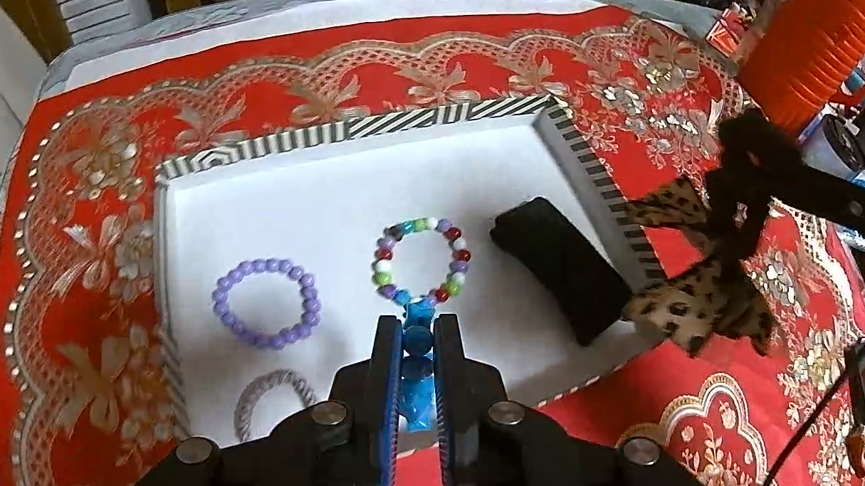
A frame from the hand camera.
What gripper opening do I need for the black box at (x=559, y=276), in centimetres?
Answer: about 4.6cm
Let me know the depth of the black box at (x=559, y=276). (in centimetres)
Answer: about 28.6cm
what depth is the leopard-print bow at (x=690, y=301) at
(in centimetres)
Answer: about 18.1cm
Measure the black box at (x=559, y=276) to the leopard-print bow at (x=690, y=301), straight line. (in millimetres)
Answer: about 111mm
